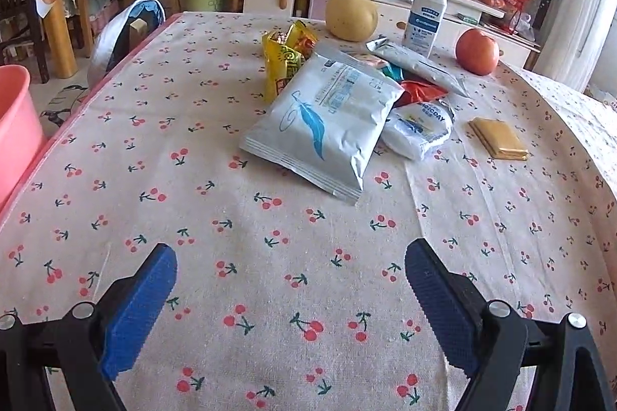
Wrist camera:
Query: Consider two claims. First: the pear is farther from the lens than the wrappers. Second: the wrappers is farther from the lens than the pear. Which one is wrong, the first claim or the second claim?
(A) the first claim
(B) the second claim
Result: B
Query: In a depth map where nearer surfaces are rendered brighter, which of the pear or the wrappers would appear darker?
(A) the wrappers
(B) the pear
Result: B
